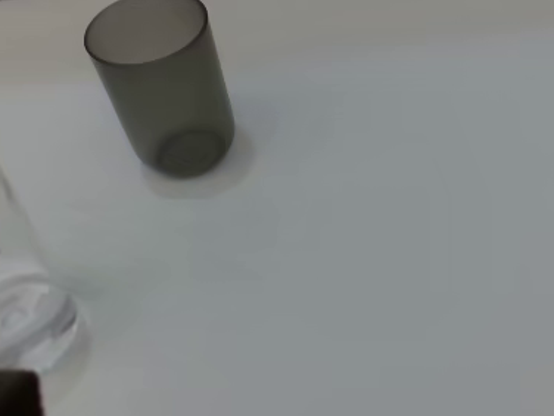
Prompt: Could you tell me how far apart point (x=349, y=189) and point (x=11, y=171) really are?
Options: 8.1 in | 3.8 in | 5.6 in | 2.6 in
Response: 8.1 in

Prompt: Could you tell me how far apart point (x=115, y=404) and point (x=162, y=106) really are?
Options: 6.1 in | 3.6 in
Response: 6.1 in

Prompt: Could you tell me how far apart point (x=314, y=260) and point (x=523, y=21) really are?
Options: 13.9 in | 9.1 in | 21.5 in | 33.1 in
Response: 9.1 in

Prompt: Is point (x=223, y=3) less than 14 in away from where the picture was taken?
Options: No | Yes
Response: No

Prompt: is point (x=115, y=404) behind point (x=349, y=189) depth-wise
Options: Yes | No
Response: No

